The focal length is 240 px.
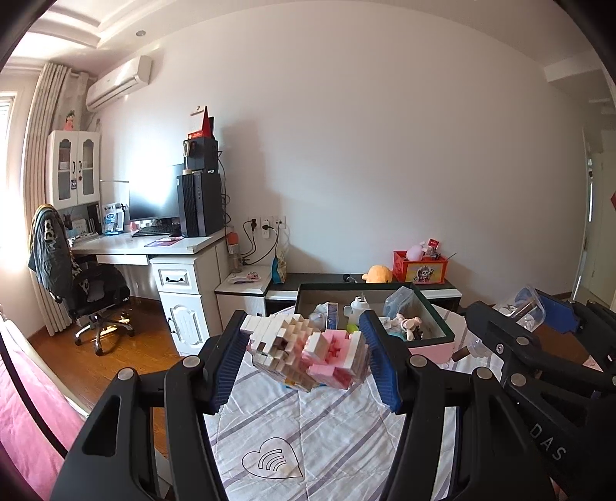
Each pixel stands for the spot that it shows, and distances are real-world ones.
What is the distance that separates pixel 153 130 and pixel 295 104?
3.746 ft

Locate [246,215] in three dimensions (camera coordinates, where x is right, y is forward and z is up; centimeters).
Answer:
(-37.4, 154.0, 25.4)

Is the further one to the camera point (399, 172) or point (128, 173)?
point (128, 173)

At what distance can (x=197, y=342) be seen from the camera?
4.031 feet

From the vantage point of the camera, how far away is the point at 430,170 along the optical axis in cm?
135.9

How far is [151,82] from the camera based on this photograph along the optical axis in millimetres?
1311

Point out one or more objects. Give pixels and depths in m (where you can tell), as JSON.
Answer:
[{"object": "pink box", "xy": [431, 348], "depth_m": 0.321}, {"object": "clear lidded container", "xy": [400, 302]}, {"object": "white bottle", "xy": [356, 308]}]

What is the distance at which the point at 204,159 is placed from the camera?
1.207 meters

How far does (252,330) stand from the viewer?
3.78 inches

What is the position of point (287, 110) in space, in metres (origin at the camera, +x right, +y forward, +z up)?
(-0.097, 1.342, 0.932)

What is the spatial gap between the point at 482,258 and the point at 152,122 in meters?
2.846

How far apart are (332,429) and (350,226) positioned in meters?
1.353

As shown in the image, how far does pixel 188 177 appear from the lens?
1.161 metres

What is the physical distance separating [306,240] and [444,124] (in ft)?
4.288

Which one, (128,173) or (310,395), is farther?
(128,173)

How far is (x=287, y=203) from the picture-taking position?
1.499m

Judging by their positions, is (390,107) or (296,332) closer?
(296,332)

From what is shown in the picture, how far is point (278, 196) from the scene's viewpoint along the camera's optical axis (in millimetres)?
1492
